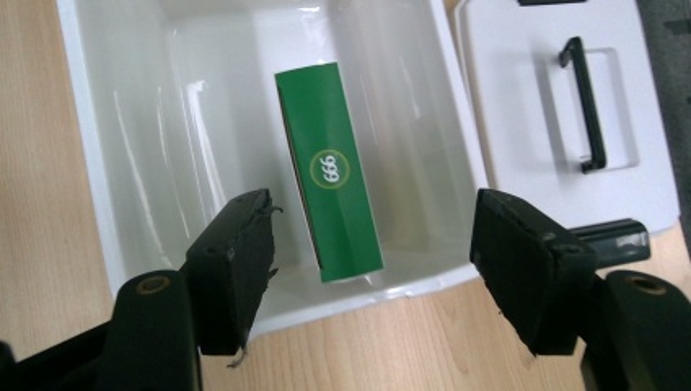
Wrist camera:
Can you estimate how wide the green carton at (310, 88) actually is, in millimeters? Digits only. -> 26
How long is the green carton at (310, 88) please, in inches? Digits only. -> 3.6
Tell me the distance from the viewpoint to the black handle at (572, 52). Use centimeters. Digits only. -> 27.0
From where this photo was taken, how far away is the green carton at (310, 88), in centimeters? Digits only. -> 15.2
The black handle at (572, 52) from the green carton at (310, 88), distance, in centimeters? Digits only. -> 23.2
